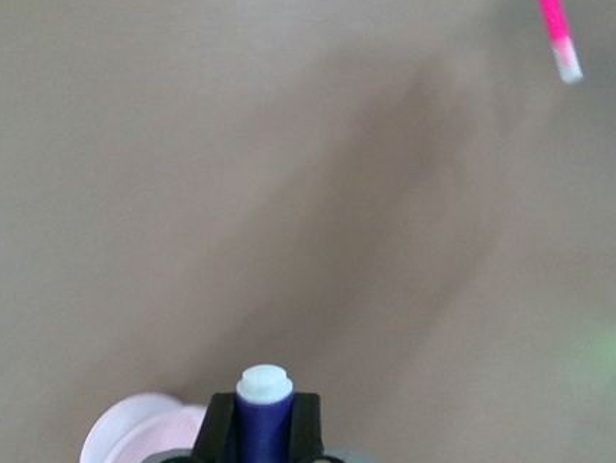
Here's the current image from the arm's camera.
Q1. Can you tell if pixel (363,321) is closer to the camera than pixel (503,136)? Answer yes or no.
A1. yes

Q2. distance camera pixel (451,191)
I need it in inches. Roughly is fine.
A2. 22

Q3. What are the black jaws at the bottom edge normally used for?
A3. They're gripper jaws, used for grasping and holding objects.

Q4. What's the camera depth reading for pixel (261,65)? I need it in inches. Roughly is fine.
A4. 18

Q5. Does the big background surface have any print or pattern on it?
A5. No, it looks plain and smooth, with only soft shading and a faint greenish glow at the right edge.

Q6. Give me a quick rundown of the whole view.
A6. A gripper at the bottom edge is holding a dark blue-purple cylinder with a white end, with pale pink rounded shapes just to its left. A bright pink stick-like object with a whitish tip pokes in at the top right. The rest is a mostly bare, plain grey-brown surface with a soft shadow across it.

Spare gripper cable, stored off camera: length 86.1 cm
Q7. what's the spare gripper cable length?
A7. The spare gripper cable is 86.1 cm long.

Q8. Which of pixel (256,219) and the dark blue-purple pen at (263,443) is at the greater distance from the camera?
A8. pixel (256,219)

